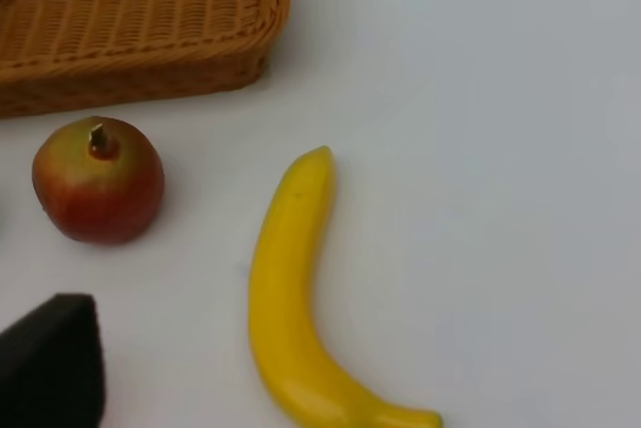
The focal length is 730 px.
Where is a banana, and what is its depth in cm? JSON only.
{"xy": [304, 379], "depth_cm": 35.8}
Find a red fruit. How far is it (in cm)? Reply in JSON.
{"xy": [98, 177], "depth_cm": 41.1}
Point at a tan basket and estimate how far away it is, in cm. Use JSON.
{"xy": [160, 1], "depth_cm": 62.1}
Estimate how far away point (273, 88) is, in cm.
53.6
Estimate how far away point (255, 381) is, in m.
0.387
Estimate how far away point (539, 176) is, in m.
0.455
